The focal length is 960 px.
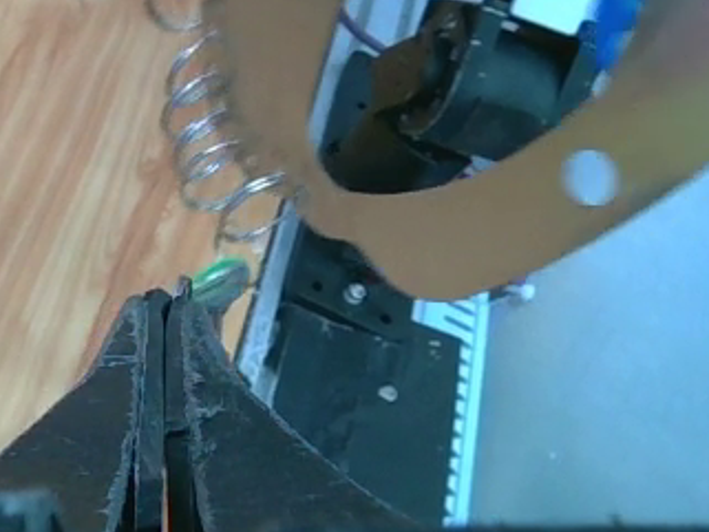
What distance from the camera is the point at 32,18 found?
509mm

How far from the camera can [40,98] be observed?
485 mm

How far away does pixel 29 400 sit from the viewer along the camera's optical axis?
0.402 m

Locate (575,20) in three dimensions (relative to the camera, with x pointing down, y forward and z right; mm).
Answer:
(-110, 444, 96)

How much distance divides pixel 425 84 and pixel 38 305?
0.204 m

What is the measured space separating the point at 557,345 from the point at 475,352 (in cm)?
6.0

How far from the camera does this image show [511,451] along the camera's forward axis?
518mm

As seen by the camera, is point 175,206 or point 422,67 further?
point 175,206

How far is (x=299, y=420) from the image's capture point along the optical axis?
1.521ft

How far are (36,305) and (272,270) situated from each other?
13.1 cm

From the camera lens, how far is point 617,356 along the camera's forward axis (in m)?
0.595

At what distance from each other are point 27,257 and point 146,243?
6.3 centimetres

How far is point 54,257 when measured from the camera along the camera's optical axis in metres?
0.443

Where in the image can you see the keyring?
(456, 230)

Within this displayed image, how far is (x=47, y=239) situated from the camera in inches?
17.55

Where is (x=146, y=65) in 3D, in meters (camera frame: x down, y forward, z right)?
(-0.115, 0.533, -0.119)
